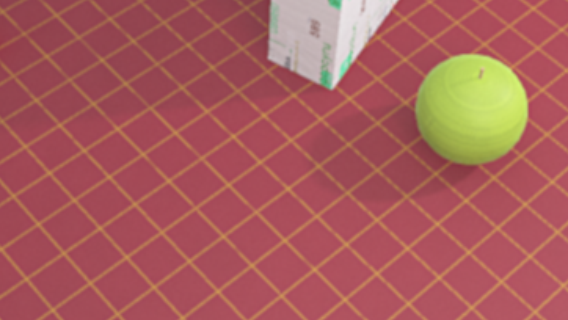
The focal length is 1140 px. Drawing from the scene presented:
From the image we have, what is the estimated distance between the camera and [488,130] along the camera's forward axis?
0.783 metres

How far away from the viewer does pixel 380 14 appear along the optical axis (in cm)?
89.7

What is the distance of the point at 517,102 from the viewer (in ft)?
2.594

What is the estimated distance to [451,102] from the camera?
78.4 cm

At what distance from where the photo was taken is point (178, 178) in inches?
32.24

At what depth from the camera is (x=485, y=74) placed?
2.592 feet

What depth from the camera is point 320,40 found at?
0.831 meters
